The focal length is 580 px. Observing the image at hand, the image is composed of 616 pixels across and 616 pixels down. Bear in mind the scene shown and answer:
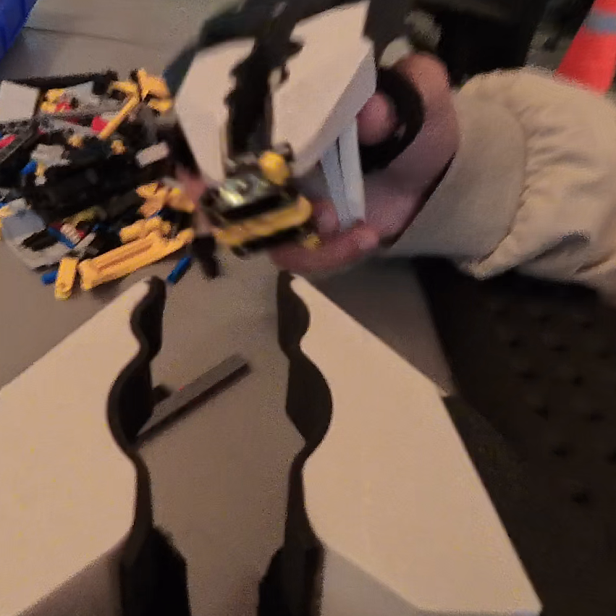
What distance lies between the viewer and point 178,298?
0.31 m

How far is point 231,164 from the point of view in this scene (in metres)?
0.15

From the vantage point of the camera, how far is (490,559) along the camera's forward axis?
7.2cm

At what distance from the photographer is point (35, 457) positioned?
77 millimetres

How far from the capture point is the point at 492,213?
0.33 metres

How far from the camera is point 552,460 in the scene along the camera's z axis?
25.6 centimetres

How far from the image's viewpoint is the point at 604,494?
0.814 ft

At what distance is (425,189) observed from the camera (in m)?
0.30

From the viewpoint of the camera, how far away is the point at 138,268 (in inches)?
12.76
